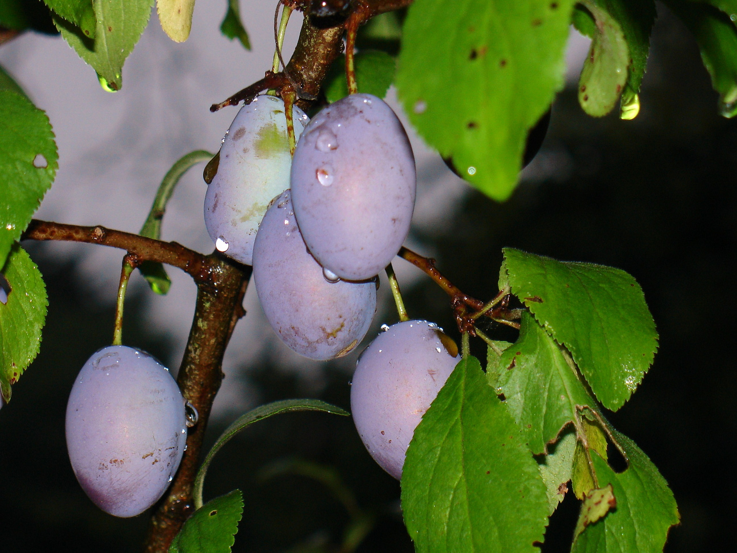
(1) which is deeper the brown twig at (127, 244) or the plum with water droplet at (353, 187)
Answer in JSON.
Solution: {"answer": "brown twig"}
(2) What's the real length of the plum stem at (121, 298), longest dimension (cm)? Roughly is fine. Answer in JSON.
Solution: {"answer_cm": 2}
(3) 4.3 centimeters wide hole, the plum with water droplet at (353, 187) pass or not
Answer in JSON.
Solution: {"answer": true}
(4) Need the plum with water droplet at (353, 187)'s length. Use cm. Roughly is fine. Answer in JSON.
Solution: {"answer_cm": 4}
